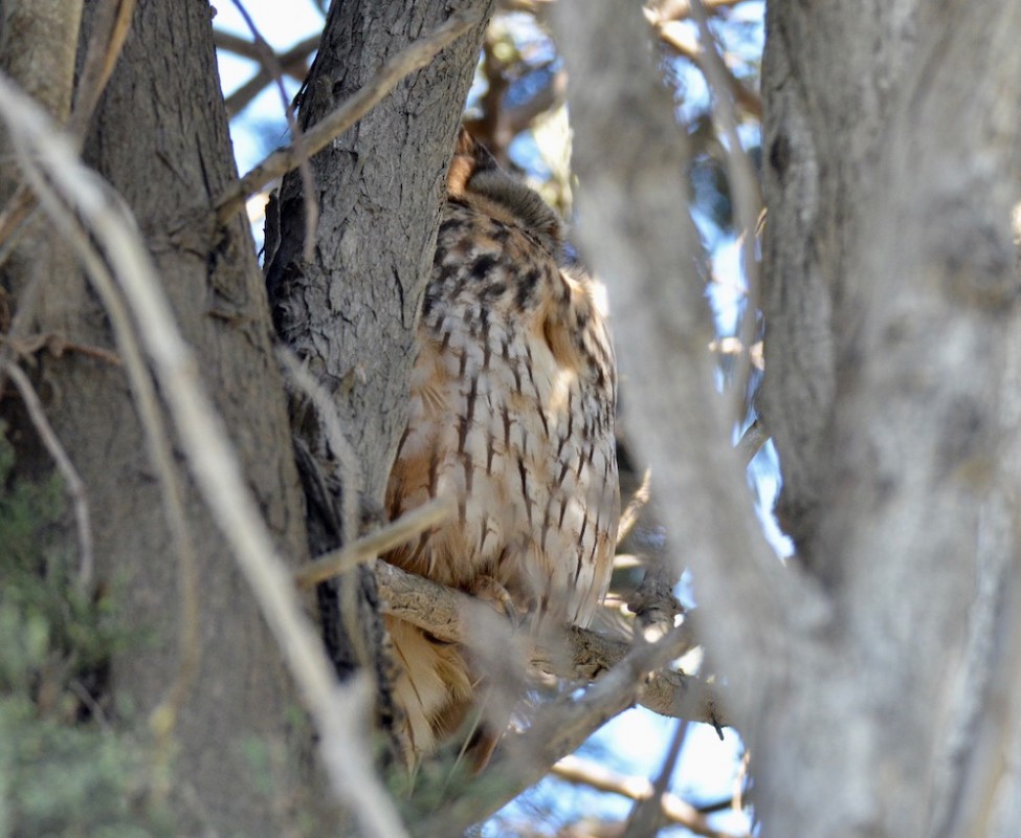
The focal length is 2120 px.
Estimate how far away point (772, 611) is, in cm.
70.2
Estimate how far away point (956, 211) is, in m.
0.715
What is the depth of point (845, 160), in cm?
77.1
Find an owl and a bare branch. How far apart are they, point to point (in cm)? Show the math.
Owl: pixel (504, 440), depth: about 121.7 cm
Bare branch: pixel (549, 659), depth: about 114.1 cm
Gap across the image: about 12.0 cm
Depth gap = 121.7 - 114.1 = 7.6 cm
Distance = sqrt(gap across the image^2 + depth gap^2) = sqrt(12.0^2 + 7.6^2) = 14.2 cm
